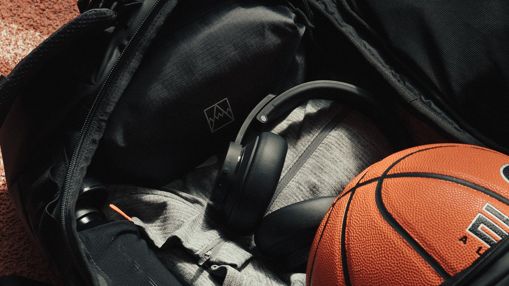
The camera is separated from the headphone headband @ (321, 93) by 85.3 cm.
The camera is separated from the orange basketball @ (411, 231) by 68.9 cm.
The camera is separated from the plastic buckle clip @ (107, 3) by 77.7 cm.
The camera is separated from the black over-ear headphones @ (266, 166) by 78.5 cm.
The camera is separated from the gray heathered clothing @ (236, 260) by 80.2 cm.
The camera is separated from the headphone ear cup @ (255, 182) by 78.3 cm.
